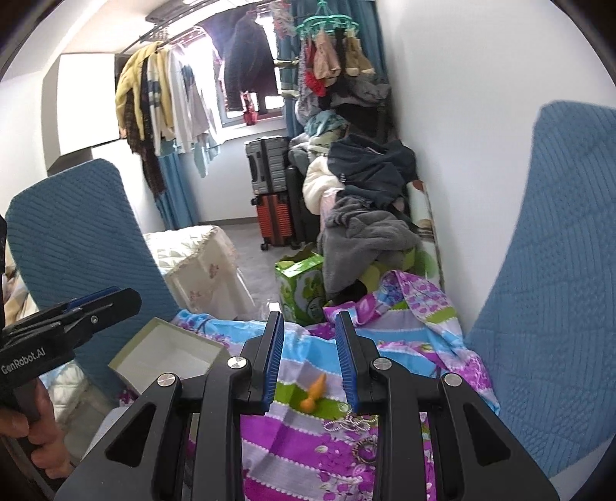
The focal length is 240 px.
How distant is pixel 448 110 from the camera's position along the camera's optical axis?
0.510m

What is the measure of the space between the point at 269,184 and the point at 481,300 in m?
1.445

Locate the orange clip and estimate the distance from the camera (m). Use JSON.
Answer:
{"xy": [314, 392], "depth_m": 0.367}

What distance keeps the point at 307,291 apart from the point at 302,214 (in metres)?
0.749

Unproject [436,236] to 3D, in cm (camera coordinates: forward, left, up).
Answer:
(79.0, -48.7, 7.7)

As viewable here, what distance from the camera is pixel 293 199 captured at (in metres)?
1.532

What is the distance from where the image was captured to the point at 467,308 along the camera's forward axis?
536mm

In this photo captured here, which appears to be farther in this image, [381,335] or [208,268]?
[208,268]

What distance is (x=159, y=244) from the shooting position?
750mm

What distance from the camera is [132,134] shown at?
1.053 metres

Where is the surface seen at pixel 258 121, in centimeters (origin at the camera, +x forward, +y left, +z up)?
(181.0, 42.3, 119.2)

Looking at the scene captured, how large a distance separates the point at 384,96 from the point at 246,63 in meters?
0.851

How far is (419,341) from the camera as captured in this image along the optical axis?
500mm

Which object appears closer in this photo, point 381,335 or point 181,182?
point 381,335

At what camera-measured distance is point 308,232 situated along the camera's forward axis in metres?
1.626

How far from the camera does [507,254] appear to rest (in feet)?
0.913

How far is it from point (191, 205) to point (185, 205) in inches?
3.76
